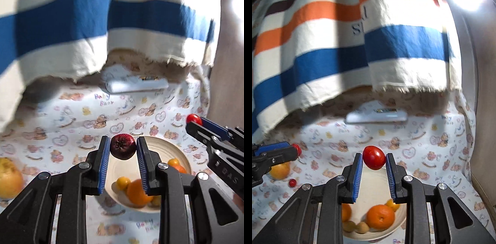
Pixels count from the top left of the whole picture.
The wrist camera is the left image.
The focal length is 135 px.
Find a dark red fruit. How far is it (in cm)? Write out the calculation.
Location: (123, 149)
Edge pixels: (123, 133), (123, 160)
Span in pixels = 160 - 133 = 27 px
Real span ~ 2.5 cm
Distance from the camera = focal length * real span / span in pixels = 135 * 2.5 / 27 = 12.5 cm
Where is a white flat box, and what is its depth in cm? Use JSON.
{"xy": [136, 86], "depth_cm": 27.2}
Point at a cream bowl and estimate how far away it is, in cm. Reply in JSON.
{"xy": [165, 145], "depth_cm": 31.4}
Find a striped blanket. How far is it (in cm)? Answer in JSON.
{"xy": [34, 24], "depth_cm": 12.4}
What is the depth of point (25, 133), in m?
0.212
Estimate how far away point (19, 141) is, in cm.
21.4
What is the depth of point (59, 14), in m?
0.121
